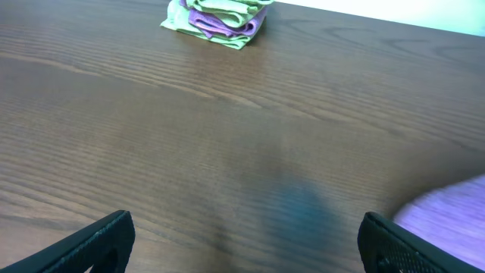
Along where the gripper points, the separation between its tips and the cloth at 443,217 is 10.7 cm.
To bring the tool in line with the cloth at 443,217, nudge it right.
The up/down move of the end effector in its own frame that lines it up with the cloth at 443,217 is 10.1 cm down.
